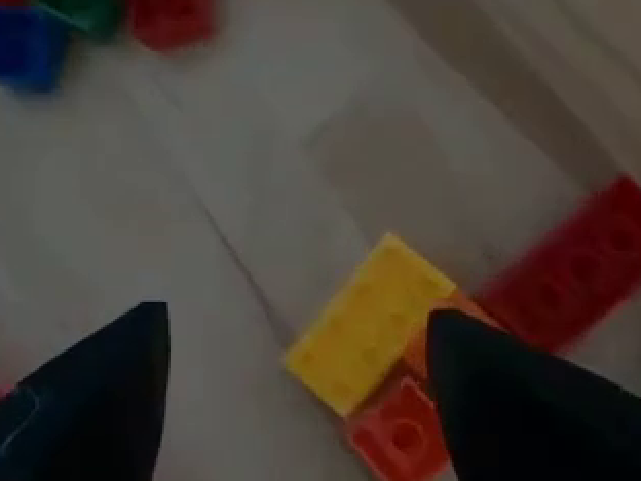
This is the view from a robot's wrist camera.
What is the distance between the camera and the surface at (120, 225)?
28.6 cm
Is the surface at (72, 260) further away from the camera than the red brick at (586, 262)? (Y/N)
Y
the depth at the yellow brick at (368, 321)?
25.0 cm
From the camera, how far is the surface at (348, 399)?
24.8 cm
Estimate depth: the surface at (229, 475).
27.2 cm
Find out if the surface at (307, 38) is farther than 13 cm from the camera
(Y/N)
Y
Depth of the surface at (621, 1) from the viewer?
26.9 cm
